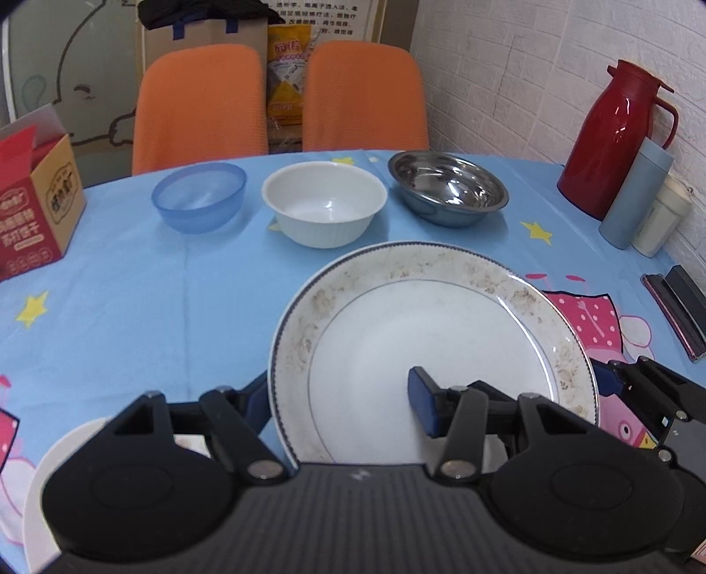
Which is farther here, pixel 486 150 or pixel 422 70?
pixel 422 70

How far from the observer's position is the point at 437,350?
178 mm

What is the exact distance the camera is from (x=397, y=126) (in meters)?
0.869

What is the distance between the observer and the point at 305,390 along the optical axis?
0.144 metres

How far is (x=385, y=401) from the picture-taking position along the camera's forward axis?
0.157 meters

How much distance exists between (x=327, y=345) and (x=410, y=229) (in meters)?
0.214

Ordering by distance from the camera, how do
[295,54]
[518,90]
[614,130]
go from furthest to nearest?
[295,54] → [518,90] → [614,130]

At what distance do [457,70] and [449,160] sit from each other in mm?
757

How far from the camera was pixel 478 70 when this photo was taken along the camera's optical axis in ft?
2.564

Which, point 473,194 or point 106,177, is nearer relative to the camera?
point 473,194

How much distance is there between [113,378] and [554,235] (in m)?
0.511

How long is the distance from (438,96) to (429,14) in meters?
0.375

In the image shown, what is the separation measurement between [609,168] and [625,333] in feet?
1.015

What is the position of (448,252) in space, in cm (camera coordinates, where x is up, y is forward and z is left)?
(2.5, 19.7, -5.2)

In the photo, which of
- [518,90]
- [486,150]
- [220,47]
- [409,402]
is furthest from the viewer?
[486,150]

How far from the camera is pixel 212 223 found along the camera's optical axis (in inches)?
11.13

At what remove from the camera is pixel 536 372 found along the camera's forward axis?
171mm

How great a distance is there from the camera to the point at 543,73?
1.886 feet

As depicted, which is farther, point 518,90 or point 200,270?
point 518,90

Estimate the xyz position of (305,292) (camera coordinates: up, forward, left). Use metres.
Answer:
(0.001, 0.159, 0.029)

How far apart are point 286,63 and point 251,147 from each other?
1.619ft

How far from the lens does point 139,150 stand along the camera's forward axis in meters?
0.644

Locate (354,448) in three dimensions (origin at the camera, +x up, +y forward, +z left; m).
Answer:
(-0.071, 0.138, 0.004)
